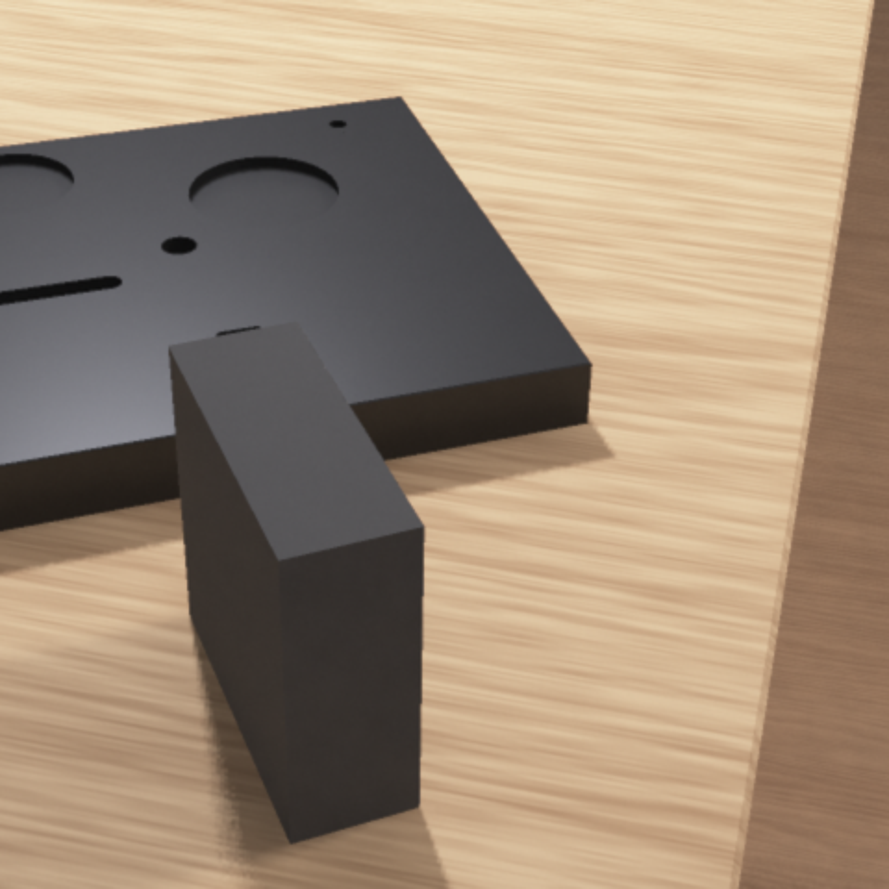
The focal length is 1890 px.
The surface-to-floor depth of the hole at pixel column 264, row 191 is 4 mm.
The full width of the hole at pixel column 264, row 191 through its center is 49 mm.
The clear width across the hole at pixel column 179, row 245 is 11 mm.
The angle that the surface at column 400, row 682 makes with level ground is 90°.
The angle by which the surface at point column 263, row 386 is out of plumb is 90°.
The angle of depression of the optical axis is 36°.
